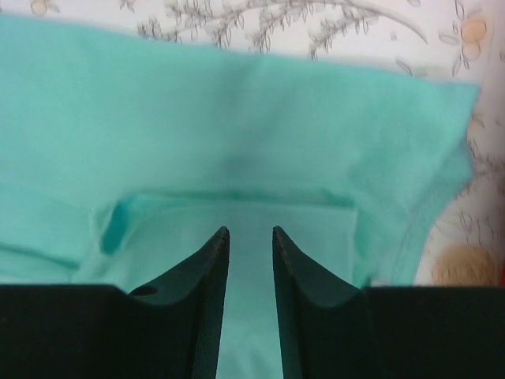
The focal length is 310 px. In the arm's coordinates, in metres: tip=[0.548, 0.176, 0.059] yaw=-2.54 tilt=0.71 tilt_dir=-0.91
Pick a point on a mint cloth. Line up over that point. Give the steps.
Mint cloth: pixel (139, 145)
Spot straight below the gripper: (253, 216)
Gap right in the image ≈ -0.069 m
Gap up in the image ≈ 0.041 m
Image right, in the arm's axes = (cos(yaw), sin(yaw)) = (cos(-2.54), sin(-2.54)) = (-0.824, -0.566)
Image up, in the arm's axes = (-sin(yaw), cos(yaw)) = (0.566, -0.824)
Move = gap right · image right + gap up · image up = -0.069 · (-0.824, -0.566) + 0.041 · (0.566, -0.824) = (0.080, 0.005) m
Goal = tip + move = (0.548, 0.176) + (0.080, 0.005) = (0.628, 0.181) m
Length of the move = √(0.080² + 0.005²) = 0.080 m
Lined up already (within 0.02 m)? 0.080 ≥ 0.02, so no
